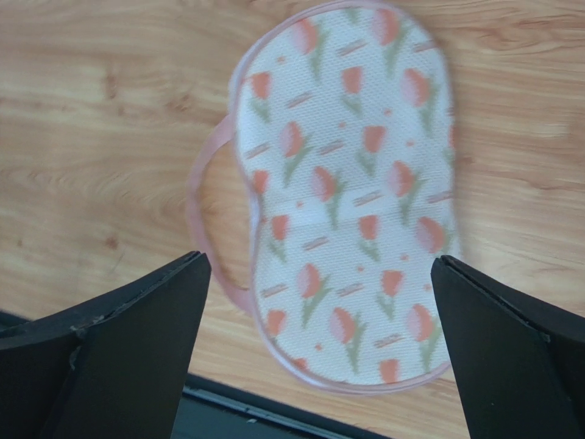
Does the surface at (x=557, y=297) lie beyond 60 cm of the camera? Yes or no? no
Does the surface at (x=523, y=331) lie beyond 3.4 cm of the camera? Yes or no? yes
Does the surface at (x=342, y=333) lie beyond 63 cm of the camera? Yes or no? no
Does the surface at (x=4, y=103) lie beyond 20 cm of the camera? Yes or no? yes
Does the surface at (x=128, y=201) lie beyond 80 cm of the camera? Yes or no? no
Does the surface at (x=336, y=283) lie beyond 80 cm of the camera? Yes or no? no
